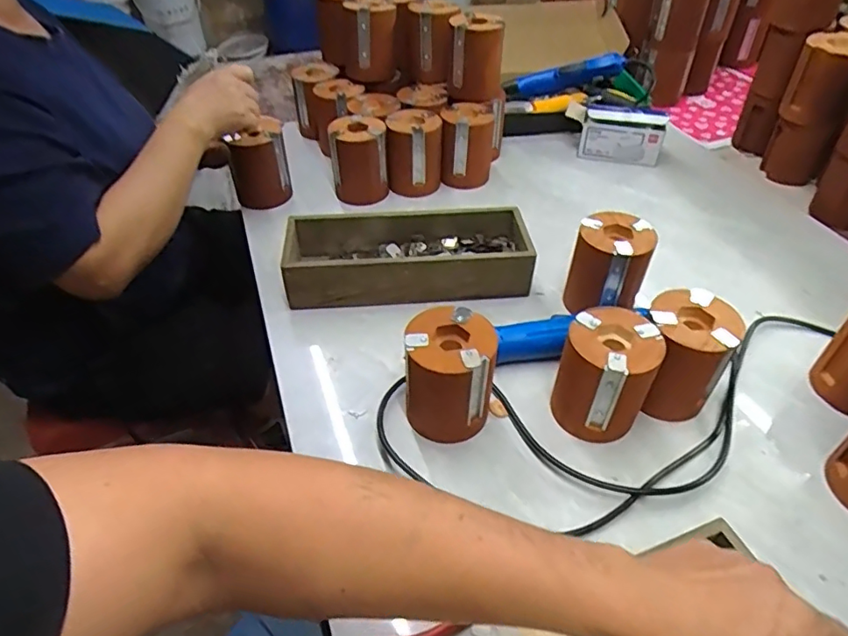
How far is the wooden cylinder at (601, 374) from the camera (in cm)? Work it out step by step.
Edge pixels: (630, 309), (579, 439)
Physical size: about 12.7 cm
Size in the image = sqrt((630 - 579)^2 + (439 - 309)^2) = 140 px
Focal length: about 550 px
Distance from the camera = focal length * physical size / size in the image = 550 * 12.7 / 140 = 49.9 cm
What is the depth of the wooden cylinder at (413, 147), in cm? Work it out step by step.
Edge pixels: (413, 108), (413, 197)
Physical size: about 12.8 cm
Size in the image = 197 - 108 = 89 px
Distance from the camera = focal length * physical size / size in the image = 550 * 12.8 / 89 = 79.1 cm
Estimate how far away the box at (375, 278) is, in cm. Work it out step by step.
Edge pixels: (281, 263), (536, 250)
Physical size: about 30.4 cm
Size in the image = sqrt((536 - 281)^2 + (263 - 250)^2) = 255 px
Distance from the camera = focal length * physical size / size in the image = 550 * 30.4 / 255 = 65.6 cm
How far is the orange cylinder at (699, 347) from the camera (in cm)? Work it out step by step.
Edge pixels: (685, 288), (685, 420)
Physical size: about 12.4 cm
Size in the image = 420 - 288 = 132 px
Distance from the camera = focal length * physical size / size in the image = 550 * 12.4 / 132 = 51.7 cm
